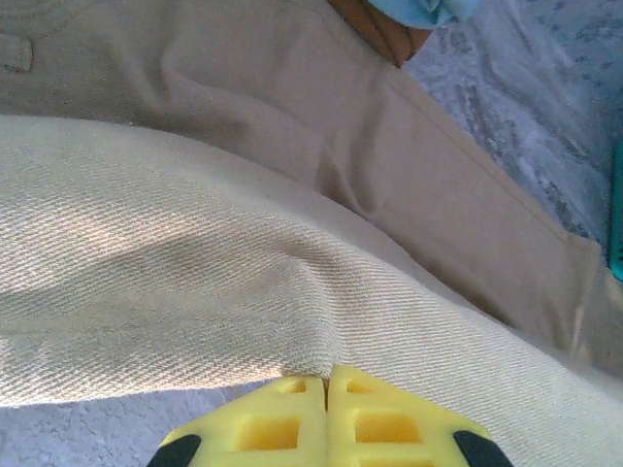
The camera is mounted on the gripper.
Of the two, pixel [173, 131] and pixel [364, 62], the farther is pixel [364, 62].
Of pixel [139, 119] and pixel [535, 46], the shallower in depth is pixel [139, 119].
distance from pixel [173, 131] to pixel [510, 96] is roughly 367mm
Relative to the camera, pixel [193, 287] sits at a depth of 112mm.
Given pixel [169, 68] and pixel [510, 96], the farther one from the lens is pixel [510, 96].
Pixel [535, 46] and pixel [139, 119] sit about 467mm from each other.
